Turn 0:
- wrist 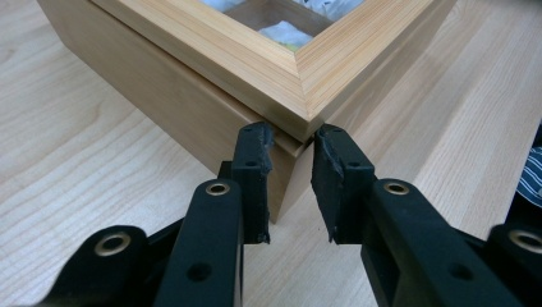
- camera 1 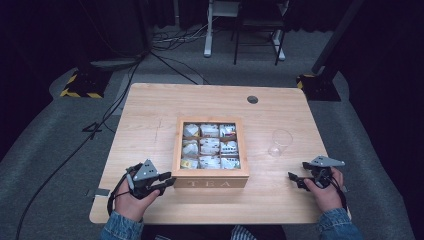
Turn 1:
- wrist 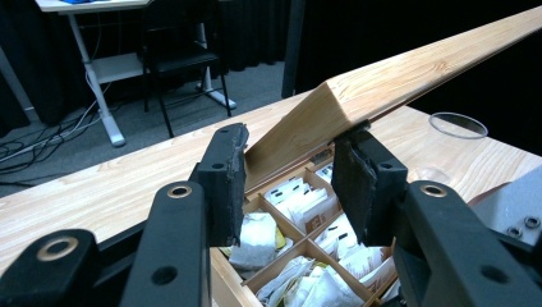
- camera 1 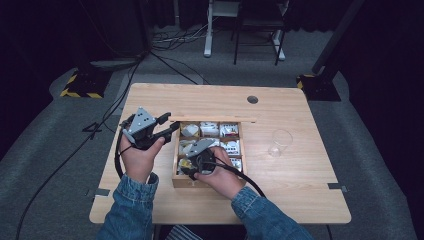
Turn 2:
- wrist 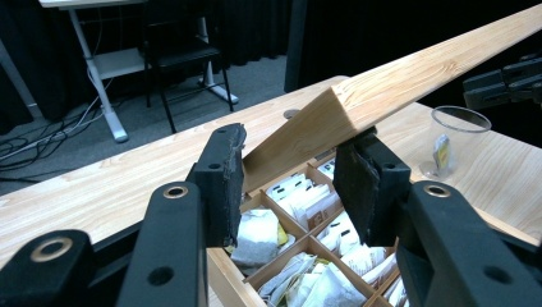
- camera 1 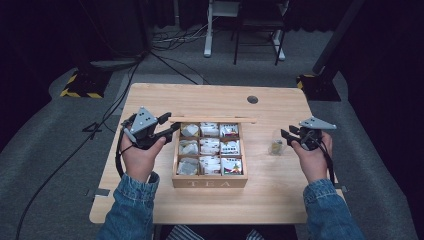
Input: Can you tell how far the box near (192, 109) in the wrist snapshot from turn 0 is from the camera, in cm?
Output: Depth: 13.2 centimetres.
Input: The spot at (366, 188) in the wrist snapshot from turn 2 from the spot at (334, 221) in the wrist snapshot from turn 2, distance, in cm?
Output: That's roughly 17.7 centimetres.
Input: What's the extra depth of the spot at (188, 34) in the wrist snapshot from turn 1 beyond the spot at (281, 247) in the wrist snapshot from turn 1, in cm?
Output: About 173.9 centimetres further away.
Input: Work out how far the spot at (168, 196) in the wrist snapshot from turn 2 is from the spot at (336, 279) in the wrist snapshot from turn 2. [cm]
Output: About 18.0 centimetres.
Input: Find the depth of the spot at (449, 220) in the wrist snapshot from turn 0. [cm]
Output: 17.2 centimetres, roughly.
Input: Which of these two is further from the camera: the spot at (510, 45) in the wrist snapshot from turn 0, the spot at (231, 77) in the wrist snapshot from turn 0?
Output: The spot at (510, 45) in the wrist snapshot from turn 0 is the farther one.
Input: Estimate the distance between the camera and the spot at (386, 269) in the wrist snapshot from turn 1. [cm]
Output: It's 22.9 centimetres away.
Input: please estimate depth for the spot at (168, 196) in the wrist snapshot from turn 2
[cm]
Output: 7.2 centimetres from the camera.
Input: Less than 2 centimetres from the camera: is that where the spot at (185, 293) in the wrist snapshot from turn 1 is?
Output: no
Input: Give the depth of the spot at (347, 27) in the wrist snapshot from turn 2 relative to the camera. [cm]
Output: Roughly 123.9 centimetres from the viewpoint.
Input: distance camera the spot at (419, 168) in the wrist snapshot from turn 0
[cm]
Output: Somewhere near 19.2 centimetres.
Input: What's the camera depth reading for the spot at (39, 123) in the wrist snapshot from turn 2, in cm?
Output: Roughly 180.0 centimetres.
